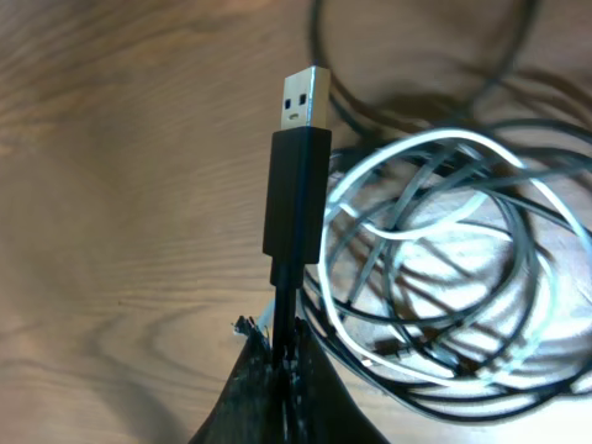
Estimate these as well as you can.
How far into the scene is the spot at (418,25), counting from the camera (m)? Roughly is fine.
~0.20 meters.

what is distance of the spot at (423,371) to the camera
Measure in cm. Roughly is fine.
~26 centimeters.

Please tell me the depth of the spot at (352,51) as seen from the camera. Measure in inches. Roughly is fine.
~8 inches.

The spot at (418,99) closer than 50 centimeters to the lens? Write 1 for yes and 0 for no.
1

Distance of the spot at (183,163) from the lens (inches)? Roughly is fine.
~11 inches.

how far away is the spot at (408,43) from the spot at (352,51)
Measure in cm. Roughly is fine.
~3 centimeters.

